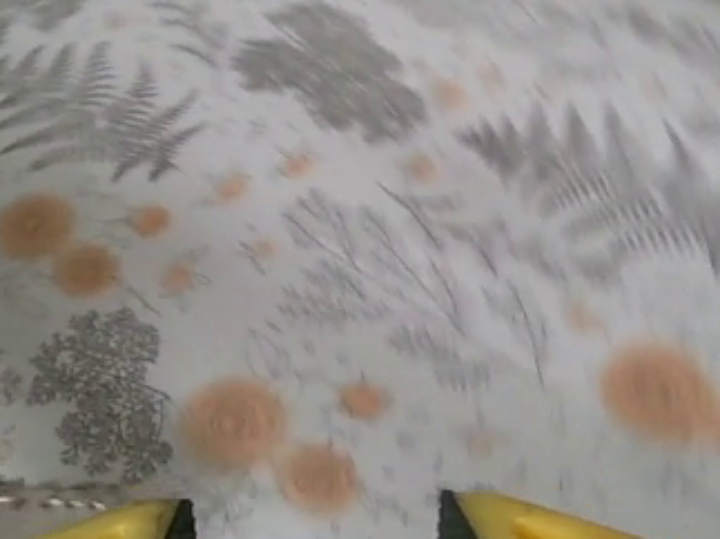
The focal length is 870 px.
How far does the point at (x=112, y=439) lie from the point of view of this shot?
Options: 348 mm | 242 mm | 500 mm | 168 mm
348 mm
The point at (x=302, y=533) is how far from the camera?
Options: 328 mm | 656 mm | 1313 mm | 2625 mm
328 mm
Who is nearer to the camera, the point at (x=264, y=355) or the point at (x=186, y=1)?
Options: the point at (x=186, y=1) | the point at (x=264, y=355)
the point at (x=264, y=355)
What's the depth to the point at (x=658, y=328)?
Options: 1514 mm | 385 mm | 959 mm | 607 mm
385 mm
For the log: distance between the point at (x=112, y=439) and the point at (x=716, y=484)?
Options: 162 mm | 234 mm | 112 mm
234 mm
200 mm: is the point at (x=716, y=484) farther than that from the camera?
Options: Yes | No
Yes
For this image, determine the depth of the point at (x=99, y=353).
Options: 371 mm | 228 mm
371 mm
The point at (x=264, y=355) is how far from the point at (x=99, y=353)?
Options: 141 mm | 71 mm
71 mm
